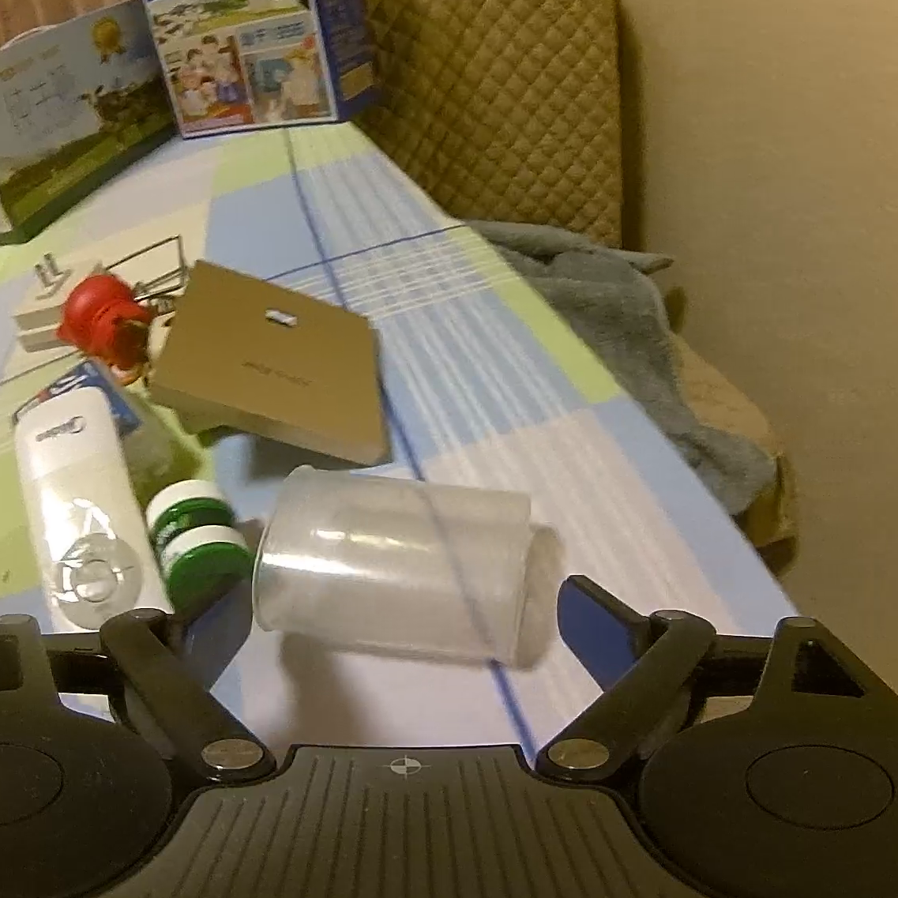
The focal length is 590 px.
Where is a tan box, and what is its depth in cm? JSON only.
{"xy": [258, 357], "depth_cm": 22.8}
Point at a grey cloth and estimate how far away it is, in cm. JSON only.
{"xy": [601, 289], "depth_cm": 65.5}
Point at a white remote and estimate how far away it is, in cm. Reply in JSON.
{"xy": [88, 528], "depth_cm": 17.8}
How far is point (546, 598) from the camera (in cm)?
17.7
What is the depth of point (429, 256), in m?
0.330
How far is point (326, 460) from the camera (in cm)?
23.1
